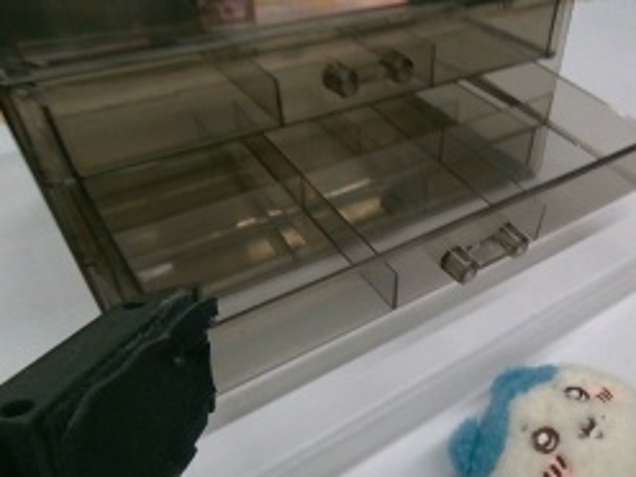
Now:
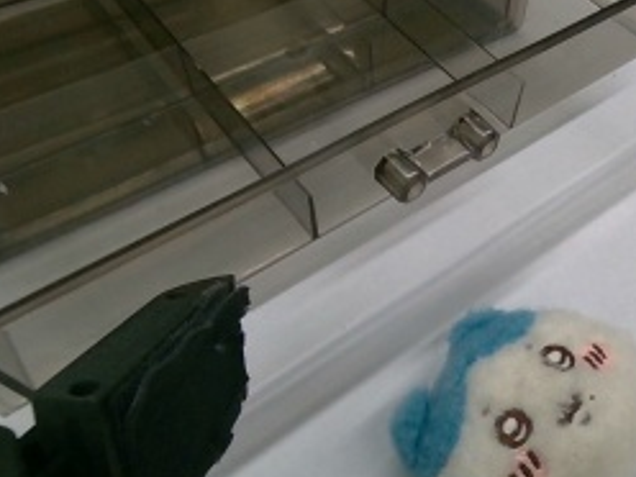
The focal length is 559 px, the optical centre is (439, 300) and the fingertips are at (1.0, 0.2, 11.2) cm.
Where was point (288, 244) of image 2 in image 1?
[369, 315]
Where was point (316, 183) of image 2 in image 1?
[399, 266]
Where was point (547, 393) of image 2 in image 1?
[570, 416]
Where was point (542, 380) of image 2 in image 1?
[565, 407]
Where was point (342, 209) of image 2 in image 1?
[416, 287]
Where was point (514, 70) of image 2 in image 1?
[538, 197]
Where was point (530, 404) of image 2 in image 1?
[557, 423]
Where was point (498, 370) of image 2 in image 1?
[533, 400]
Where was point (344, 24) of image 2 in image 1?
[410, 167]
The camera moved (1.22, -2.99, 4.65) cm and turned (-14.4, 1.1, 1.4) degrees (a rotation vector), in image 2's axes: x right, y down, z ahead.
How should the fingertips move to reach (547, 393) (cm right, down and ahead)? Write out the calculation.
Match in image 1: (570, 416)
Lens distortion: small
With the camera's turn undone = (570, 416) rotated by (14.4, -1.1, -1.4) degrees = (557, 271)
Disparity in y = 271 - 393 = -122 px
Pixels from centre = 271 - 300 = -29 px
Depth = (focal length · move down - pixels from centre · move ahead) / disparity = (559 · (-2.99) - (-29) · 4.65) / (-122) = (-1671.41 - (-134.85)) / (-122) = -1536.56 / (-122) = 12.6 cm
Right of the camera = (x - centre x) · depth / focal length = (547 - 439) · 12.6 / 559 = 2.4 cm
Down from the camera = (y - centre y) · depth / focal length = (393 - 300) · 12.6 / 559 = 2.1 cm
From the fingertips = (right, down, depth) - fingertips = (2.4, 2.1, 12.6) - (1.0, 0.2, 11.2) = (1.4, 1.9, 1.4) cm
Between the fingers? no
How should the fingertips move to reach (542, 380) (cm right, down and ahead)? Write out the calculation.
Match in image 1: (565, 407)
Lens distortion: small
With the camera's turn undone = (565, 407) rotated by (14.4, -1.1, -1.4) degrees = (553, 262)
Disparity in y = 262 - 380 = -118 px
Pixels from centre = 262 - 300 = -38 px
Depth = (focal length · move down - pixels from centre · move ahead) / disparity = (559 · (-2.99) - (-38) · 4.65) / (-118) = (-1671.41 - (-176.7)) / (-118) = -1494.71 / (-118) = 12.7 cm
Right of the camera = (x - centre x) · depth / focal length = (542 - 439) · 12.7 / 559 = 2.3 cm
Down from the camera = (y - centre y) · depth / focal length = (380 - 300) · 12.7 / 559 = 1.8 cm
From the fingertips = (right, down, depth) - fingertips = (2.3, 1.8, 12.7) - (1.0, 0.2, 11.2) = (1.3, 1.6, 1.5) cm
Between the fingers? no
